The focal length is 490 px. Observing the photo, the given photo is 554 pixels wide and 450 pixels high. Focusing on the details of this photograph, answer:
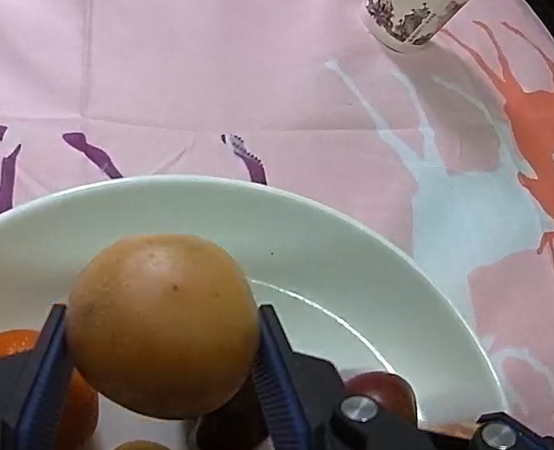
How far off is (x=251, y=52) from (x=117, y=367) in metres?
0.213

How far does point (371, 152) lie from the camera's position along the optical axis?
0.848ft

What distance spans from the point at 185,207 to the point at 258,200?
28 millimetres

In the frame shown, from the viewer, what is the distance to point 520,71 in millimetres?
342

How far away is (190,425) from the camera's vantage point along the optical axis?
159 mm

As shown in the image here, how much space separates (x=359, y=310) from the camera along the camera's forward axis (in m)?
0.193

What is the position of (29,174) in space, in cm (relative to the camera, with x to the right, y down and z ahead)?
(-10.4, -2.1, 18.7)

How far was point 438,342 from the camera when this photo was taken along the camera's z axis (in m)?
0.189

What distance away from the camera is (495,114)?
30.6 cm

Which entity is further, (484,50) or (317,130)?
(484,50)

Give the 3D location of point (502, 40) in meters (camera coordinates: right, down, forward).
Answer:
(0.197, -0.146, 0.357)

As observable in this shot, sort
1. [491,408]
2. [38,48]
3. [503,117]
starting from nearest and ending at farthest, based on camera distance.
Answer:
[491,408], [38,48], [503,117]

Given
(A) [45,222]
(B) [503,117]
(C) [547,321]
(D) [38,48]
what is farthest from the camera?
(B) [503,117]

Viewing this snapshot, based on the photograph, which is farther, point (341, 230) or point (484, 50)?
point (484, 50)

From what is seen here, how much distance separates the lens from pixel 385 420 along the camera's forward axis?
8.2cm

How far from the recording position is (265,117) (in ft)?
0.805

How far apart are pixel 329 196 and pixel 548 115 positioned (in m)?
0.219

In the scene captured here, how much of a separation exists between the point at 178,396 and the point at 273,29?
238 millimetres

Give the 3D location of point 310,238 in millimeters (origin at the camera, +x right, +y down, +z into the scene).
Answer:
(13, 5, 187)

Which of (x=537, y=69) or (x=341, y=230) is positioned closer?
(x=341, y=230)

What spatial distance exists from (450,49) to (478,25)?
0.063m

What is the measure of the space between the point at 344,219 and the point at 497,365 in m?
0.120

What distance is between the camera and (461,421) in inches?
7.21
